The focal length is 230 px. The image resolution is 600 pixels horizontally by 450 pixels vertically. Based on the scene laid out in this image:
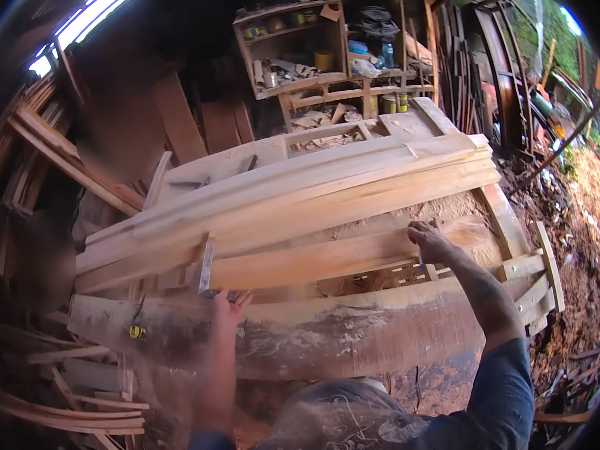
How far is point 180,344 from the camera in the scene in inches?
22.09

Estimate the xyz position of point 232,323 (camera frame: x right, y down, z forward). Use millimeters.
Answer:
(-156, 228, 487)

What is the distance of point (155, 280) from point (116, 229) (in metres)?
0.289

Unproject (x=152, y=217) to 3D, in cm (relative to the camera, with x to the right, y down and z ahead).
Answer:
(-54.5, -3.1, 72.7)

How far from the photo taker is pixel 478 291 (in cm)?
35.0

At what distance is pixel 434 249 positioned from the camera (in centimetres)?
46.3

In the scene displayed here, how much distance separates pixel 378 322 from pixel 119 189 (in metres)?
2.507

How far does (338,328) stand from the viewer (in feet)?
1.802

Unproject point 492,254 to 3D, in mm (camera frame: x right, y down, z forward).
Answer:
(681, 97, 594)

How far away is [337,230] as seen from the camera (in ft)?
2.471

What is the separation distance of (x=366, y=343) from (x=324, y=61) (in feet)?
5.757

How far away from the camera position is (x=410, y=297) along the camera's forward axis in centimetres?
55.8

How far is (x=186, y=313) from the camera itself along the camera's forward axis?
619 mm

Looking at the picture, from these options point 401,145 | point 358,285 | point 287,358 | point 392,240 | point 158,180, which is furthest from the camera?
point 158,180

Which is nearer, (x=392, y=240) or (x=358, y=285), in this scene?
(x=392, y=240)

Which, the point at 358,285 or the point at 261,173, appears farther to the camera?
the point at 358,285

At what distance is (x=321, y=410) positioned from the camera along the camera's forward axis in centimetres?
27.5

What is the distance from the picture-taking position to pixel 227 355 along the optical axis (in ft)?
1.355

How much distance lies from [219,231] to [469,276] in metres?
0.704

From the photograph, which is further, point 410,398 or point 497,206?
point 410,398

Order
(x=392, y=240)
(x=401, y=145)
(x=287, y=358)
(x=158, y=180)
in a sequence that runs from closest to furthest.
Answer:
(x=287, y=358) < (x=392, y=240) < (x=401, y=145) < (x=158, y=180)

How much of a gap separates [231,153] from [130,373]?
1104mm

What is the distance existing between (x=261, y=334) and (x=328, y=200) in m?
0.440
